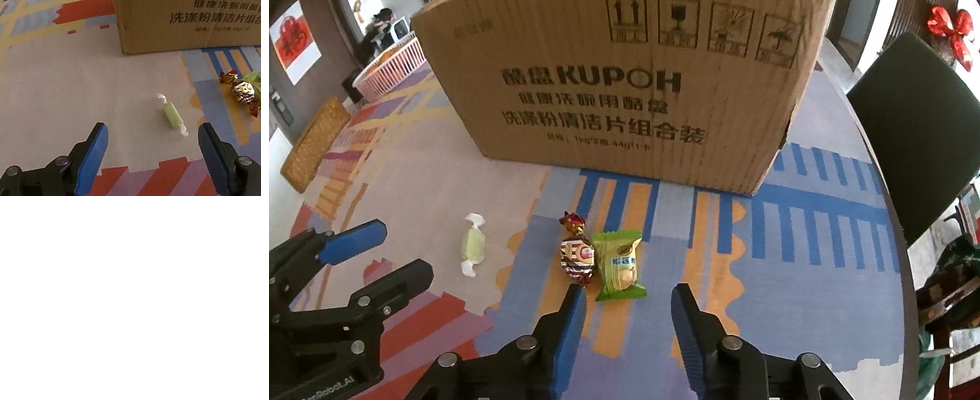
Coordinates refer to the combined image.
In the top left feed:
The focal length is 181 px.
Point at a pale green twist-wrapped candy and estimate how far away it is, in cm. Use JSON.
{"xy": [172, 115], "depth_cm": 16.2}
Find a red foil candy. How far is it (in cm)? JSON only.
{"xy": [242, 89], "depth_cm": 17.2}
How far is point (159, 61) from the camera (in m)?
0.211
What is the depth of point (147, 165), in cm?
14.8
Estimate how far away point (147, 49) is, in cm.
20.6
